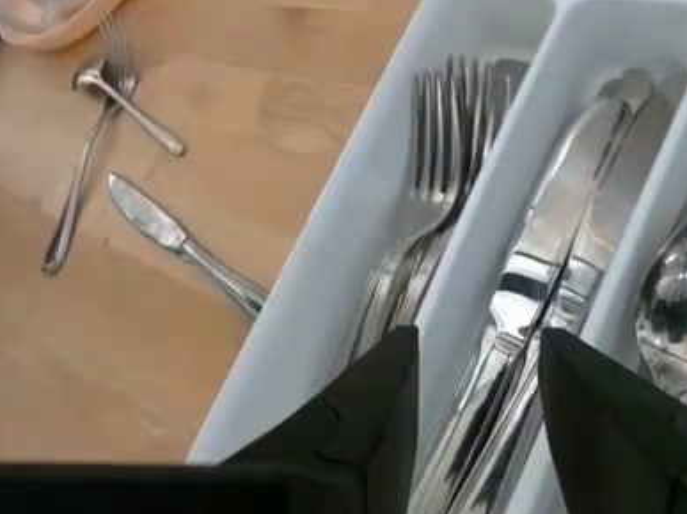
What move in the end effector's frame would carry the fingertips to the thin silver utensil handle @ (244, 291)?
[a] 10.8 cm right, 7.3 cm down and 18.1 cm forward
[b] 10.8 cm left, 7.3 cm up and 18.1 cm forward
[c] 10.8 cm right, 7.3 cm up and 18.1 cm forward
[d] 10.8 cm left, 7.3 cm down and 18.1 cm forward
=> d
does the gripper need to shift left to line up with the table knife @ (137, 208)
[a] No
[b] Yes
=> b
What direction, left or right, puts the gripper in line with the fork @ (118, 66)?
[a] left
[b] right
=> a
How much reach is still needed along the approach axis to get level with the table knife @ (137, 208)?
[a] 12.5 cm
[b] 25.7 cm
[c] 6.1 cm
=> b
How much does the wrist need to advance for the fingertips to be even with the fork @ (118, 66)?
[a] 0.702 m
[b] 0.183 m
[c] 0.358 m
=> c
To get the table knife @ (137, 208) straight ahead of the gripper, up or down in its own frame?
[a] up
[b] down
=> b
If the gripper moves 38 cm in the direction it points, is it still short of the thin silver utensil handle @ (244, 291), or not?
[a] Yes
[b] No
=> b
